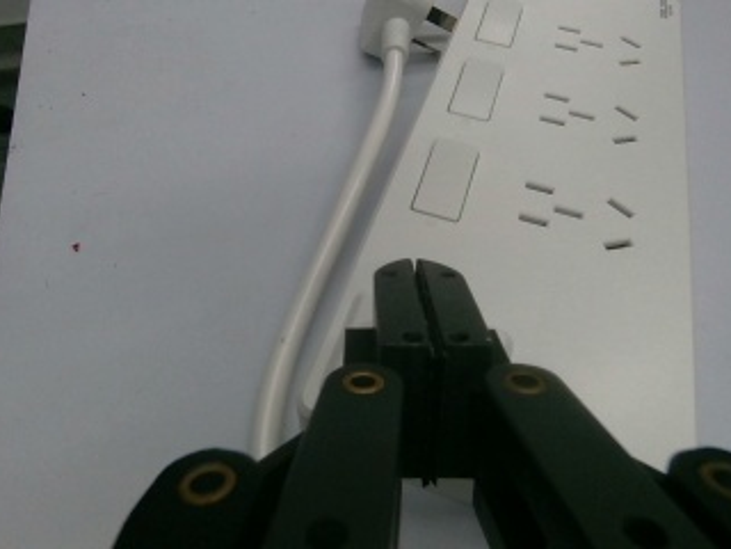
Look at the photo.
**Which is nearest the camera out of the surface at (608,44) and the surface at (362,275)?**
surface at (362,275)

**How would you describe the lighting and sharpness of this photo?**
The lighting is dim and even, and the image looks a little soft and grainy.

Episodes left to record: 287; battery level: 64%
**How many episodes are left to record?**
There are 287 episodes left to record.

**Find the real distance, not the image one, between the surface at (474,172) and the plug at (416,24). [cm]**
8.6

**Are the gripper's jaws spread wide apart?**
No, they are closed together.

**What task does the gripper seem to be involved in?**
It seems to be working with a power strip, perhaps to handle its plug or press a switch.

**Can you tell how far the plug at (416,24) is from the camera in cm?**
19.6

